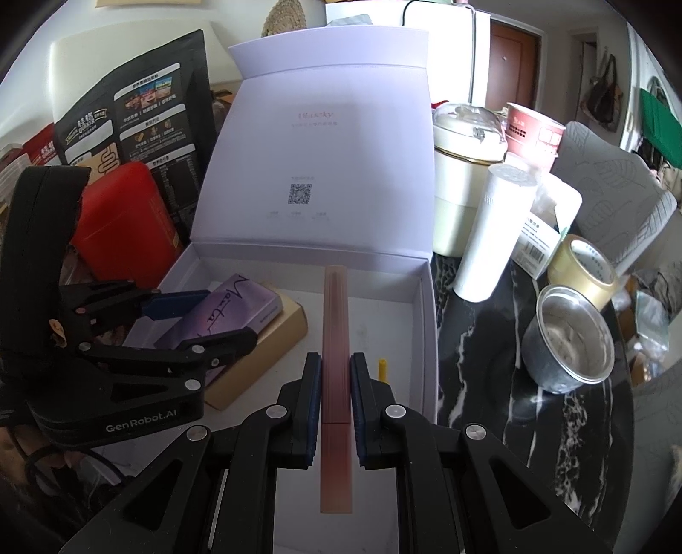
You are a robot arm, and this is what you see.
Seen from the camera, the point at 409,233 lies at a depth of 19.3 centimetres.
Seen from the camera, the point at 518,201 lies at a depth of 15.1 centimetres.
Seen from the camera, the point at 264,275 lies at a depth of 24.2 centimetres.
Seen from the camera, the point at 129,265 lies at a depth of 17.5 centimetres.
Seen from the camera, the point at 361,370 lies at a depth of 10.0 centimetres.
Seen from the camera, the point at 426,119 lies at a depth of 19.3 centimetres.
